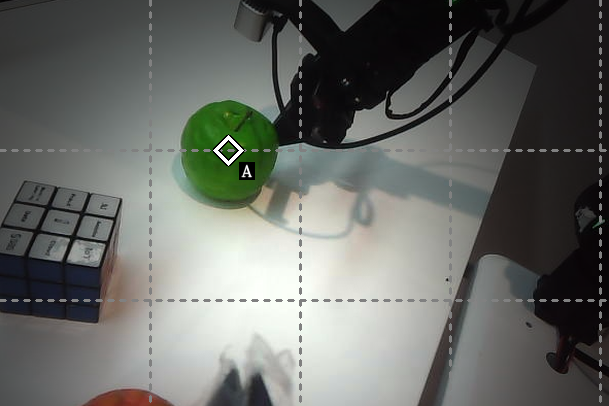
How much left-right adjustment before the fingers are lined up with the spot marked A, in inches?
left: 1.5 in
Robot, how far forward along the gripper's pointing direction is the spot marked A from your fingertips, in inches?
10.5 in
